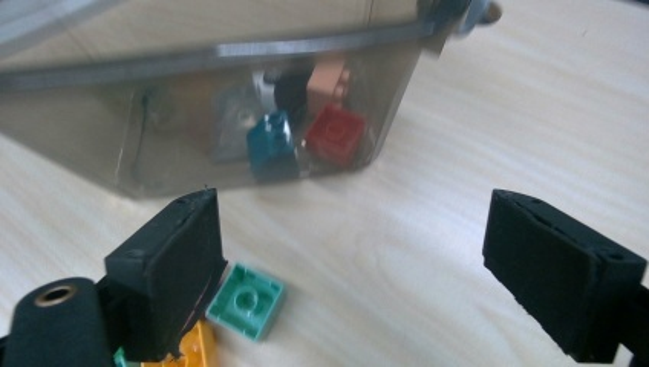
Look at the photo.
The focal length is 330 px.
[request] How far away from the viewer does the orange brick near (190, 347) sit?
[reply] 17.4 cm or so.
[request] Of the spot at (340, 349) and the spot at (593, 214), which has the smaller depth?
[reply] the spot at (340, 349)
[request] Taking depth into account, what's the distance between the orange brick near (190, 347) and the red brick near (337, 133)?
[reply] 13.9 cm
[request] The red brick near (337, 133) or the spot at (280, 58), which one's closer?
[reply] That would be the spot at (280, 58).
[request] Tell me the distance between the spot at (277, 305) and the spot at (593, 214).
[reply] 21.3 cm or so.
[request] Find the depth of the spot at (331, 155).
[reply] Close to 21.1 cm.
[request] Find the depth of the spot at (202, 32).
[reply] The depth is 31.1 cm.
